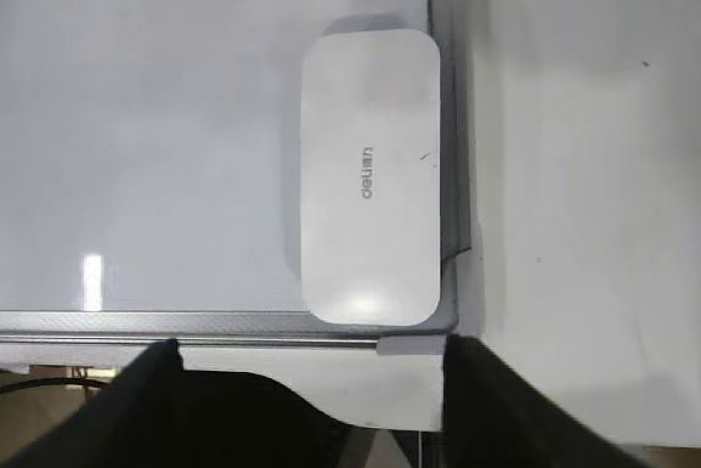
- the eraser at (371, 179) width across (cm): 5.9
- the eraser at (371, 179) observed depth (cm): 25.3
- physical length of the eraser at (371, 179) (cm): 12.9
